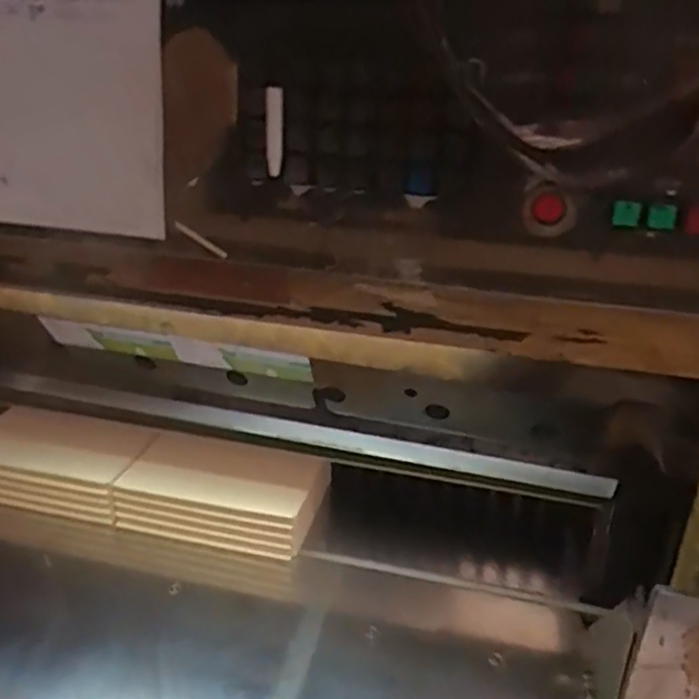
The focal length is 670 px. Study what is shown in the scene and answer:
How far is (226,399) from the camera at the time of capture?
0.682 meters

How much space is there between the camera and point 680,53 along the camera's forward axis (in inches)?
13.02

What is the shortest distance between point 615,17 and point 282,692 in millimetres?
556

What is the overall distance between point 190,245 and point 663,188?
0.286 metres

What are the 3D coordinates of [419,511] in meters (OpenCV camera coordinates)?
(0.088, 0.205, 0.846)

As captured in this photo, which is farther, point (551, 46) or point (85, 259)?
point (85, 259)

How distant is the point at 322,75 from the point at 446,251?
124 mm

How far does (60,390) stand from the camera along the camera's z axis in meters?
0.729

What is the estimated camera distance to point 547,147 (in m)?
0.345

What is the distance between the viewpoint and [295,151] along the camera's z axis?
40.0cm

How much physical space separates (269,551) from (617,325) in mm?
460

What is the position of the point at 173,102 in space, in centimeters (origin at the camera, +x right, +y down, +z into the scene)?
(-10.6, -14.8, 39.9)

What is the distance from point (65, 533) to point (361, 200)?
0.599 metres

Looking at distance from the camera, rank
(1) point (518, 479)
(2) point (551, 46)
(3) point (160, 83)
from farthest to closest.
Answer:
(1) point (518, 479) > (3) point (160, 83) > (2) point (551, 46)

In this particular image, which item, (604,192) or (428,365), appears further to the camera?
(428,365)

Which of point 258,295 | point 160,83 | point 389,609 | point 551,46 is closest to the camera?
point 551,46

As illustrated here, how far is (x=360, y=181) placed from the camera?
0.396 m

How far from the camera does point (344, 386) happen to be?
0.613 meters

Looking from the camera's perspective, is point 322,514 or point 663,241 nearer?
point 663,241

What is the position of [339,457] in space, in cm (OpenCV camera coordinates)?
(-1.0, 11.3, 69.8)

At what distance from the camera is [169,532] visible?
748 millimetres

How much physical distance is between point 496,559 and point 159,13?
735 millimetres

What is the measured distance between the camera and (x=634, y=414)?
534 millimetres
